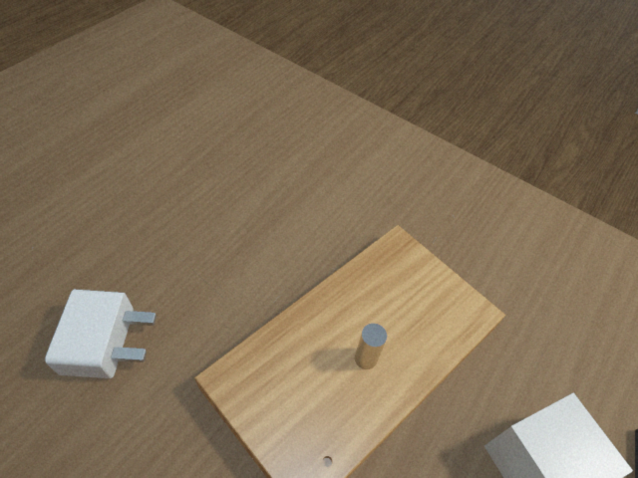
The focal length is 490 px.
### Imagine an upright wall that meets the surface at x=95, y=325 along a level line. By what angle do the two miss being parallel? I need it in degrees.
90 degrees.

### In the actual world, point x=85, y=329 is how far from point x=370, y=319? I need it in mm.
156 mm.

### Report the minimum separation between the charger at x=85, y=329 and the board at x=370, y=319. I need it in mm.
32 mm.

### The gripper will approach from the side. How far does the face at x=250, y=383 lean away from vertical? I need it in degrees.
90 degrees.

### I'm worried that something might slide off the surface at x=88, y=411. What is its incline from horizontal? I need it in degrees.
0 degrees.

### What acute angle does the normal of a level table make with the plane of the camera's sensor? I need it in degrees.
54 degrees.

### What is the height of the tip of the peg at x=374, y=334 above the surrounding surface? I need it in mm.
30 mm.

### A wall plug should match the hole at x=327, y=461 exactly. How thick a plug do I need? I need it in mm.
5 mm.

